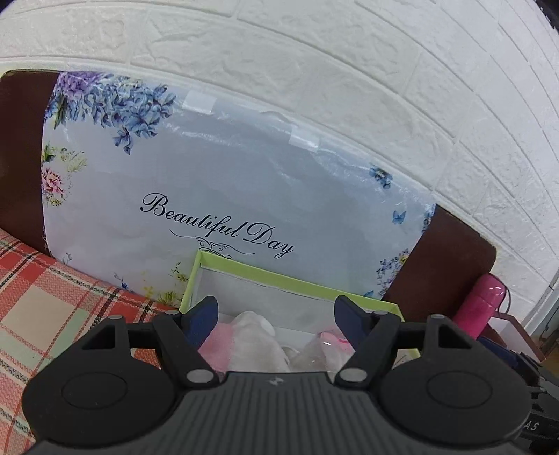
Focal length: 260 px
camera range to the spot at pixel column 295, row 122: 245mm
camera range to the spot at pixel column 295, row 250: 291mm
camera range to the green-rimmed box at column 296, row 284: 306mm
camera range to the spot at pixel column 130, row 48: 190mm
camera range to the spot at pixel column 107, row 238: 268mm
